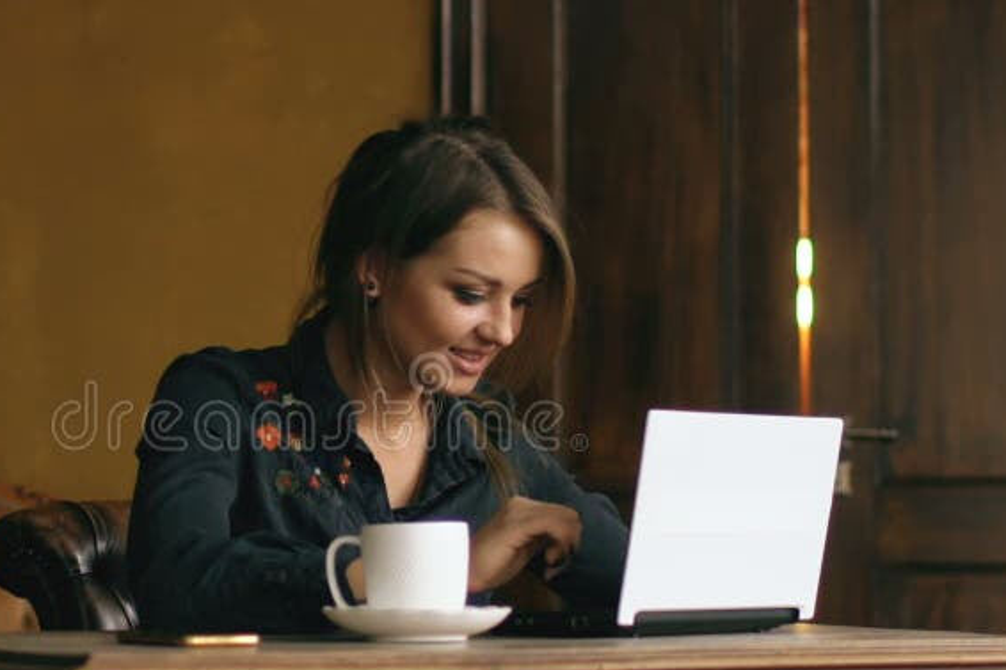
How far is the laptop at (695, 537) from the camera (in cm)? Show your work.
Opposite edges: (511, 615), (815, 613)
Real span ≈ 24.8 cm
Span in pixels = √((815 - 511)² + (615 - 613)²) = 304 px
Focal length ≈ 4490 px
Distance = focal length · real span / span in pixels = 4490 · 24.8 / 304 = 366.3 cm
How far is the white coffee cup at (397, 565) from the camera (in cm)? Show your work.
Opposite edges: (325, 565), (469, 565)
Real span ≈ 11.4 cm
Span in pixels = 469 - 325 = 144 px
Distance = focal length · real span / span in pixels = 4490 · 11.4 / 144 = 355.5 cm
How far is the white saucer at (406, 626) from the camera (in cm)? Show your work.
Opposite edges: (326, 617), (509, 617)
Real span ≈ 14.4 cm
Span in pixels = 509 - 326 = 183 px
Distance = focal length · real span / span in pixels = 4490 · 14.4 / 183 = 353.3 cm
